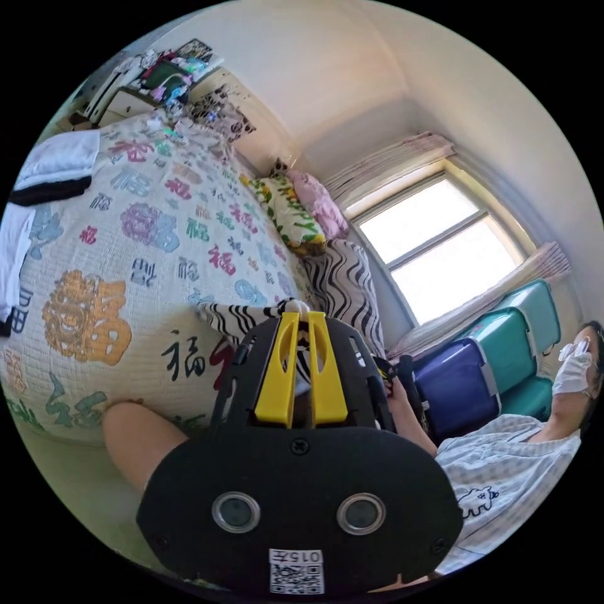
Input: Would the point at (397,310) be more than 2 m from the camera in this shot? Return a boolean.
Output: false
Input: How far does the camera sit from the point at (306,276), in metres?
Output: 1.50
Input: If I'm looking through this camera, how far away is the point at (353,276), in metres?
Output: 1.25
